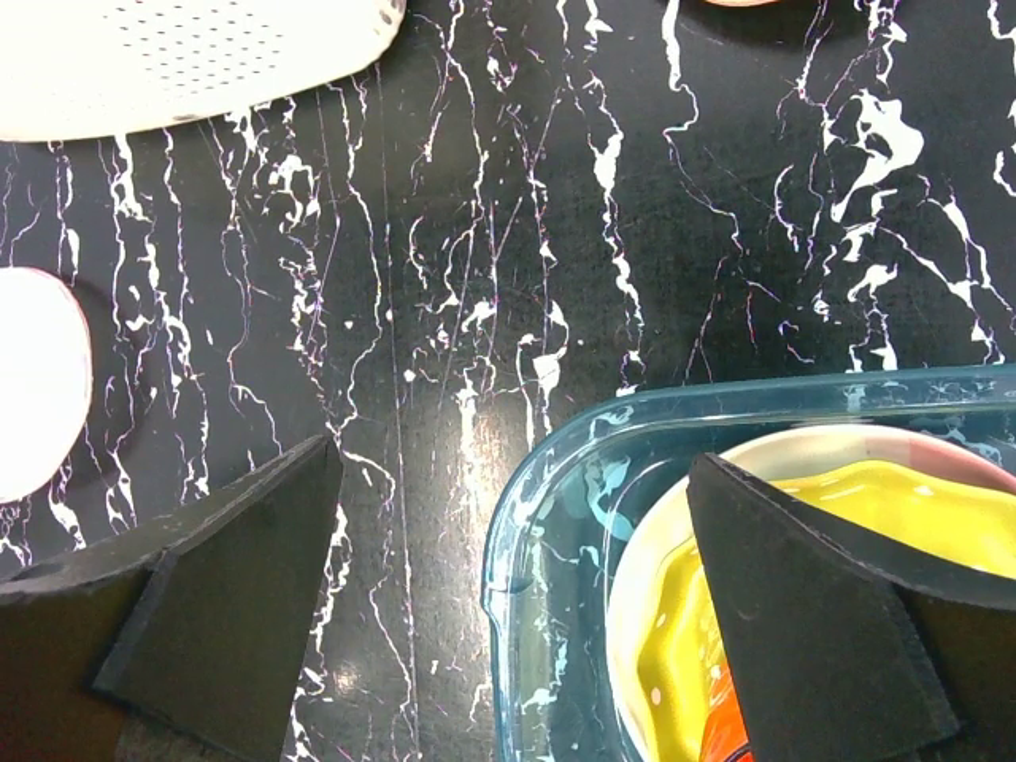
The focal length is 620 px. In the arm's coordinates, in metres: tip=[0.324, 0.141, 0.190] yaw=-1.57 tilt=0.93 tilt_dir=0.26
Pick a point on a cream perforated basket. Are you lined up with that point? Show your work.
Cream perforated basket: pixel (92, 67)
Where the gripper would land if lowered straight down: (590, 442)
Offset right in the picture ≈ -0.244 m
Offset up in the picture ≈ 0.184 m
Picture right, in the arm's axes = (cos(yaw), sin(yaw)) = (cos(-1.57), sin(-1.57)) = (0.001, -1.000)
Picture up, in the arm's axes = (-sin(yaw), cos(yaw)) = (1.000, 0.001)
Move = offset right · picture right + offset up · picture up = -0.244 · (0.001, -1.000) + 0.184 · (1.000, 0.001) = (0.184, 0.244) m
New position = tip + move = (0.324, 0.141) + (0.184, 0.244) = (0.508, 0.385) m
Distance to move = √(0.184² + 0.244²) = 0.306 m
Lined up (within 0.02 m)? 0.306 ≥ 0.02, so no
